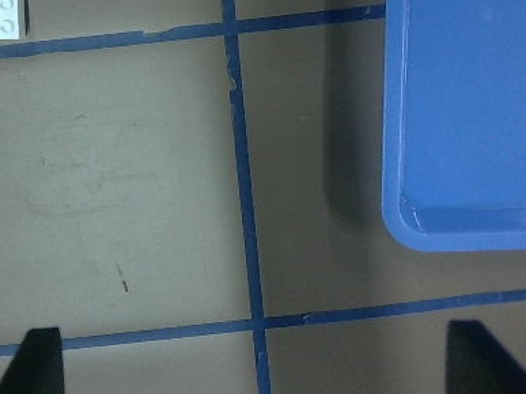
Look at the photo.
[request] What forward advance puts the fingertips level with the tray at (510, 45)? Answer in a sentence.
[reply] Projected onto the approach axis, the distance from the fingertips to the tray at (510, 45) comes to 31.9 cm.
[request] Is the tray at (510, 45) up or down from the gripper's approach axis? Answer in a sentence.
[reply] In the end effector's frame, pointing straight at the tray at (510, 45) requires the gripper to move up.
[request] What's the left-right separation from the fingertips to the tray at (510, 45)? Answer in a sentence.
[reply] I need to move sideways to line up with the tray at (510, 45), and the move is 21.5 cm to the right.
